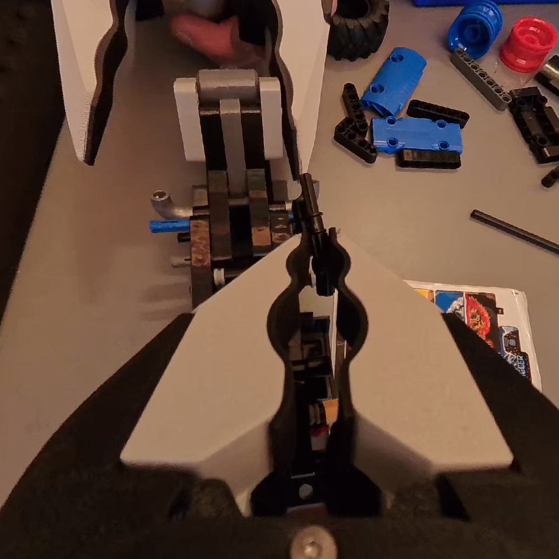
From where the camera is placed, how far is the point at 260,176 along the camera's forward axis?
0.548 ft

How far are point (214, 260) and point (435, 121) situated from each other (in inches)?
7.23

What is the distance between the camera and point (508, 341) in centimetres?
19.9

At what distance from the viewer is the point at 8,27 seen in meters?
0.252

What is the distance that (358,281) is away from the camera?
104mm

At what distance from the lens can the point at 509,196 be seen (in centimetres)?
23.1

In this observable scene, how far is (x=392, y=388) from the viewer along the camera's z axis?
7.4cm

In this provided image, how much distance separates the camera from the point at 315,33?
0.528 ft

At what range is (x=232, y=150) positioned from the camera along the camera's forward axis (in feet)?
0.545

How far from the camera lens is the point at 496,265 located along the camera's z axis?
21.5cm

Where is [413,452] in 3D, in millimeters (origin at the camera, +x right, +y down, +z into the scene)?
(22, 28, 63)

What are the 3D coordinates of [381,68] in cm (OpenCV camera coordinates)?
(7.0, -14.2, 25.9)

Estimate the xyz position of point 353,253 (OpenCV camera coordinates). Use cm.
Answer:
(2.3, -0.8, 11.6)
